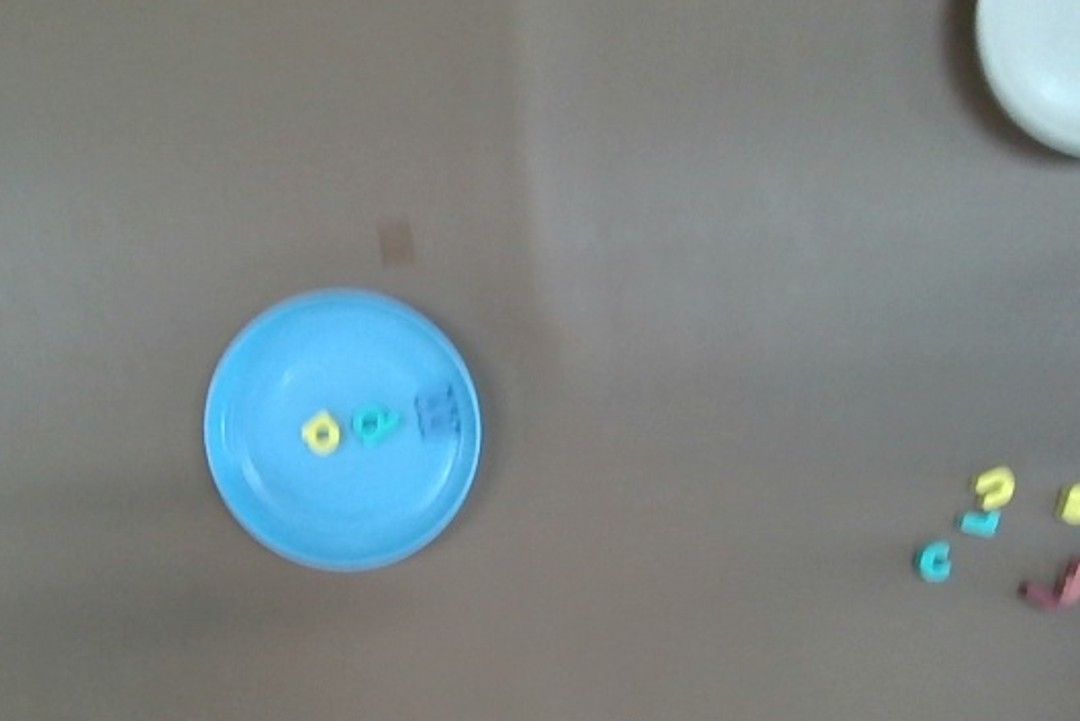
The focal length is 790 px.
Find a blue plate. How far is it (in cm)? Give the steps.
Position in the image: (344, 425)
Opposite edges: (342, 291), (342, 568)
Size in the image = 568 − 291 = 277 px
Real size ≈ 20.1 cm
Depth = focal length × real size / size in the image = 790 × 20.1 / 277 = 57.3 cm
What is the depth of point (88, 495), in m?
0.60
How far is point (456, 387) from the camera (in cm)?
57.0
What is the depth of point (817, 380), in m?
0.58
